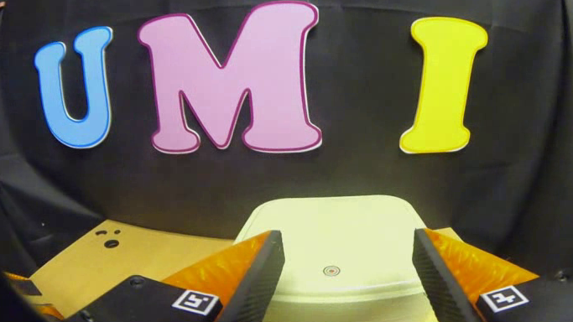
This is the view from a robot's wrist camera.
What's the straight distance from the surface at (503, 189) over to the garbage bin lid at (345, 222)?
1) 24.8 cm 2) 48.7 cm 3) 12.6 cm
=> 2)
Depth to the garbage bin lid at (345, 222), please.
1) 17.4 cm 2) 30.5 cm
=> 2)
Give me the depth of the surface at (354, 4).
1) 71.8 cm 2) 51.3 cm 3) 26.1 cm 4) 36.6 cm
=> 4)
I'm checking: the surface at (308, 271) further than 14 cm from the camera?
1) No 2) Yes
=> 2)
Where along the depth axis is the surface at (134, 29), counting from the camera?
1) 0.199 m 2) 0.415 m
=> 2)
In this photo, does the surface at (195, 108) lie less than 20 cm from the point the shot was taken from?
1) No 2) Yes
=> 1)
